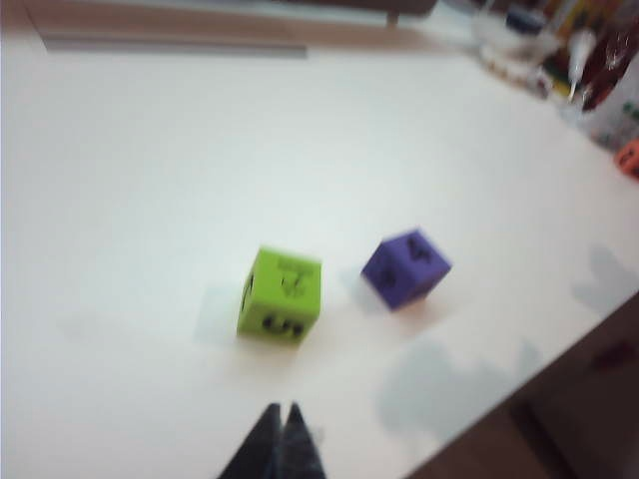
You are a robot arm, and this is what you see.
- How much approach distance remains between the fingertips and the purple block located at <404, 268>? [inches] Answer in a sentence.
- The approach depth from the fingertips to the purple block located at <404, 268> is about 10.4 inches.
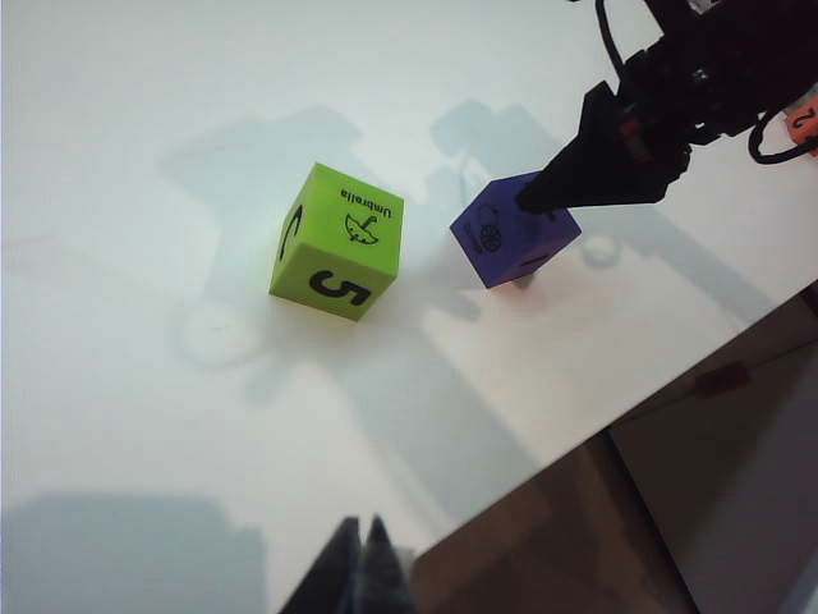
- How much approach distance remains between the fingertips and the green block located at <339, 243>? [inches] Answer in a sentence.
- The approach depth from the fingertips to the green block located at <339, 243> is about 7.2 inches.
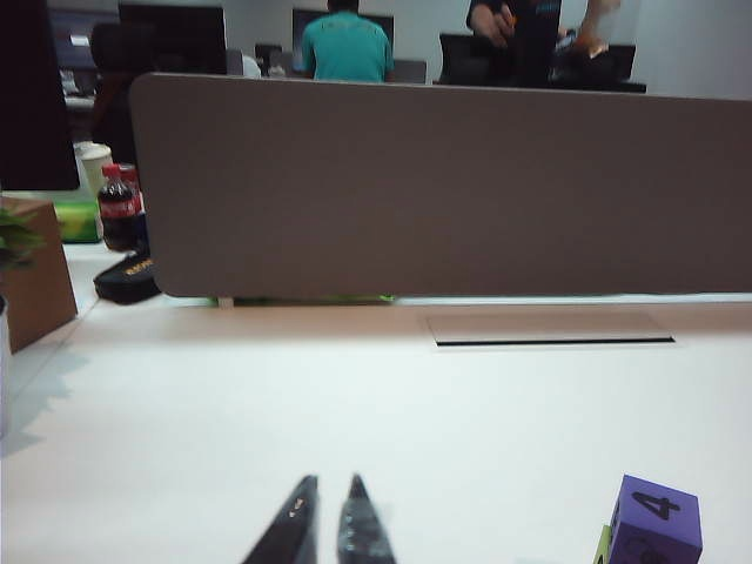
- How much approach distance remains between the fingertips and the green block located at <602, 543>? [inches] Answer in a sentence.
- The approach depth from the fingertips to the green block located at <602, 543> is about 7.9 inches.
